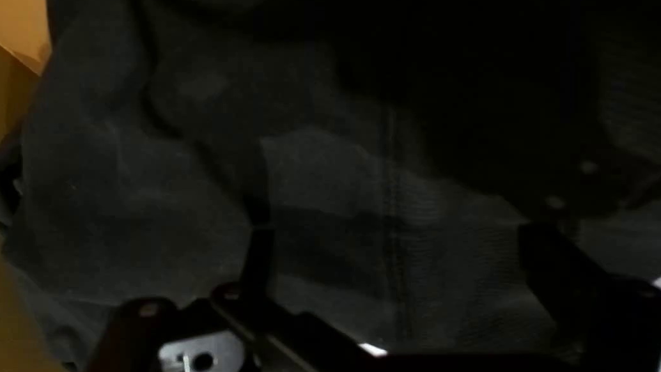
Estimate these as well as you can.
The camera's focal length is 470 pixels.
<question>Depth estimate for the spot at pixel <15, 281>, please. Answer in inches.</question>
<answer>12.9</answer>
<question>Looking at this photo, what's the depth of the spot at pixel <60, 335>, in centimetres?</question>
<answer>30.9</answer>
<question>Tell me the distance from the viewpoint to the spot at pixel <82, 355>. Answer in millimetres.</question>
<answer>311</answer>
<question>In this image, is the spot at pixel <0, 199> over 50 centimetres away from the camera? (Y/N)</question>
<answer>N</answer>
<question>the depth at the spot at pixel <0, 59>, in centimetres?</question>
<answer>37.2</answer>
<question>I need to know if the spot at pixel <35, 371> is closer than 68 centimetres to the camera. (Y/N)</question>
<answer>Y</answer>
